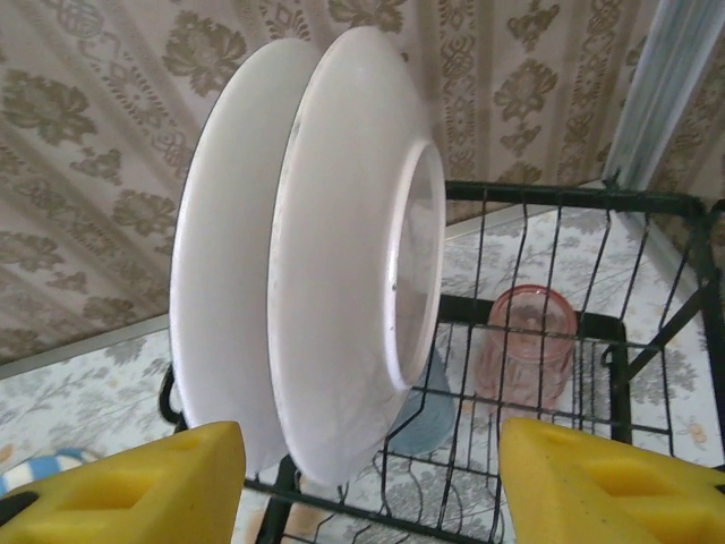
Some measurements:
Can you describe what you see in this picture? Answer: Two yellow gripper fingers are in front of a dark wire rack holding white dishes, with a pink glass and a bluish cup nearby and patterned wallpaper behind.
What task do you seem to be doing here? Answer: Handling dishes at a drying rack
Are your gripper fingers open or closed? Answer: They are open.
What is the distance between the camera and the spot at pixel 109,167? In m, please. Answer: 0.422
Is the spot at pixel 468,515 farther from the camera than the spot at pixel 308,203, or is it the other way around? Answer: spot at pixel 468,515
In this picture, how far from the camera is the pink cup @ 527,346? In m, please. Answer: 0.312
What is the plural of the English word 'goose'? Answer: The plural of 'goose' is 'geese'.
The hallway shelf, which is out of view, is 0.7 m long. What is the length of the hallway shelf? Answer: The hallway shelf is 0.7 m long.
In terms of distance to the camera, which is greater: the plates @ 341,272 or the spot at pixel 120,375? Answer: spot at pixel 120,375
